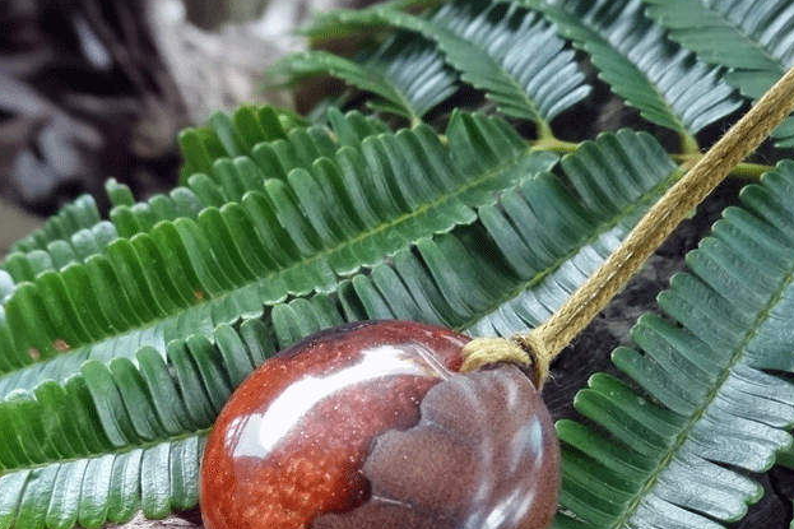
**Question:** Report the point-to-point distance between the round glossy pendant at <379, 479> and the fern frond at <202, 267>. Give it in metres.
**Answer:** 0.041 m.

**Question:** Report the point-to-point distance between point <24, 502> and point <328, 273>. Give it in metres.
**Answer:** 0.039 m.

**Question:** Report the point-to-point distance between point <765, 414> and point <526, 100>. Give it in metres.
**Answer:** 0.057 m.

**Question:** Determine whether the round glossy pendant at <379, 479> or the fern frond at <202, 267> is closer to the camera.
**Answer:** The round glossy pendant.

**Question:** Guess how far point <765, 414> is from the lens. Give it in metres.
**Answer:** 0.128 m.

